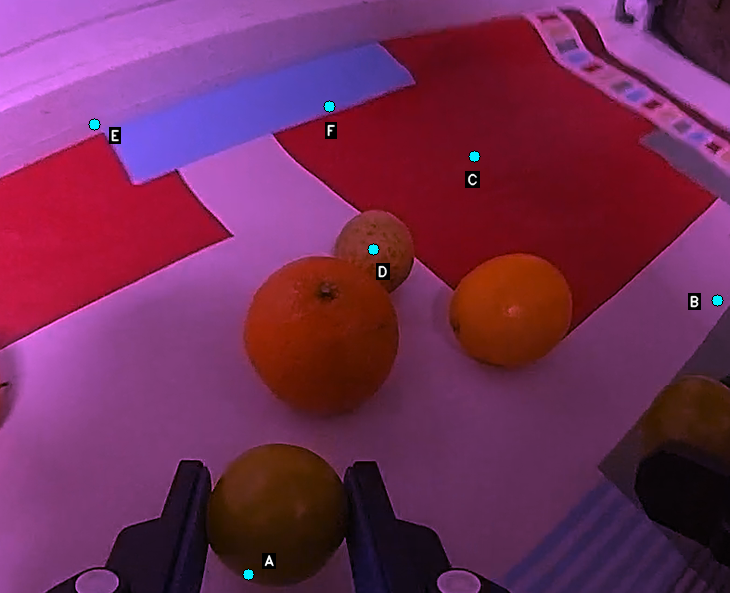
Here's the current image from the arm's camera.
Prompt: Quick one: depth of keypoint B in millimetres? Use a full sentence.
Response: The photo places keypoint B at a depth of 205mm.

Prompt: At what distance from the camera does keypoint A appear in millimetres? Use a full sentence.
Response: The z-distance from the camera to keypoint A is 102mm.

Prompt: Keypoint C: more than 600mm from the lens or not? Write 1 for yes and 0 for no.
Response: 0

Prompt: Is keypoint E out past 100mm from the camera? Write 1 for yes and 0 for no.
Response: 1

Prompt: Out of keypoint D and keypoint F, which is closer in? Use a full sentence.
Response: Looking at keypoint D and keypoint F, the camera sits closer to keypoint D.

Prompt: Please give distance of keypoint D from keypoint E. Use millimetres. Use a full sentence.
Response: From keypoint D to keypoint E it is 144mm.

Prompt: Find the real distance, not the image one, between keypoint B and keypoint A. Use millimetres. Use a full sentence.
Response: The 3D distance between keypoint B and keypoint A comes to 207mm.

